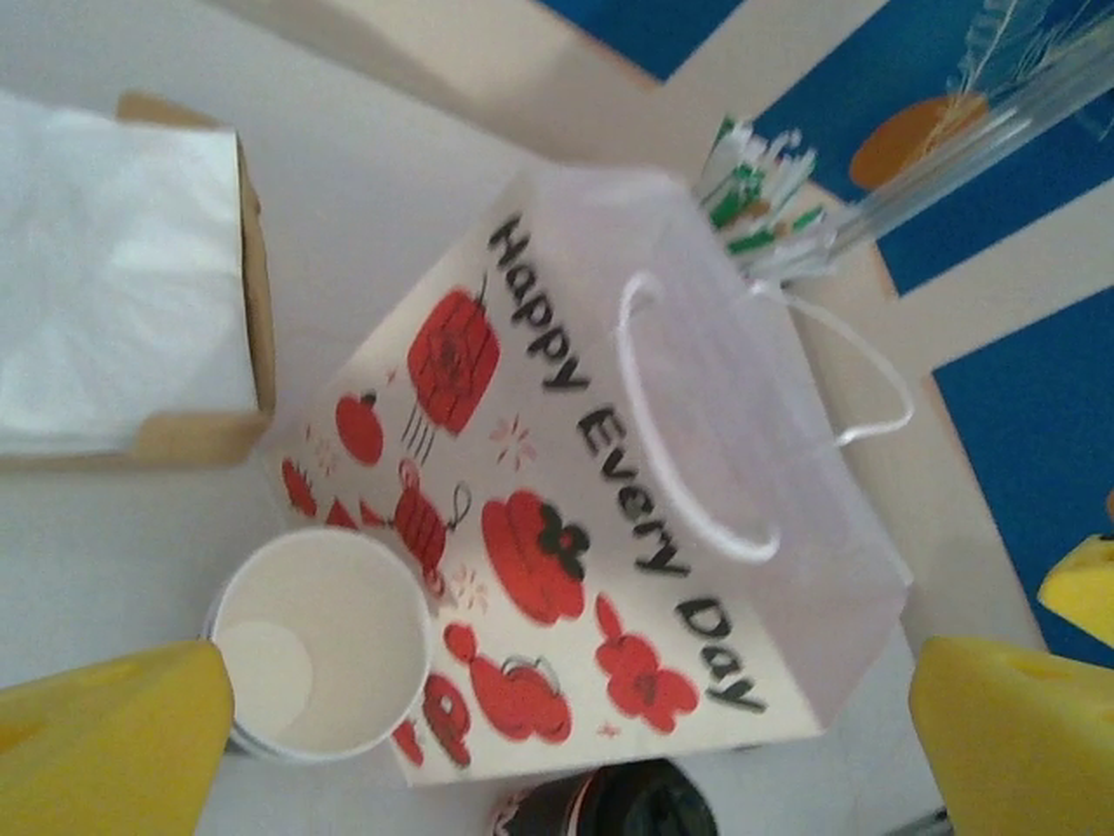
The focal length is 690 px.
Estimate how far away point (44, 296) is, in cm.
34.9
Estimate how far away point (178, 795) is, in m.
0.08
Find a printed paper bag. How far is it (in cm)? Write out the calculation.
Position in the image: (582, 427)
Edge pixels: (467, 236), (688, 751)
Apparent size = sqrt((688 - 467)^2 + (751 - 236)^2) = 560 px
True size ≈ 20.3 cm
Depth = focal length * true size / apparent size = 690 * 20.3 / 560 = 25.0 cm
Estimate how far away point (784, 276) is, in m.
0.56
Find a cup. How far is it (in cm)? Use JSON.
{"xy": [319, 626], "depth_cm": 34.5}
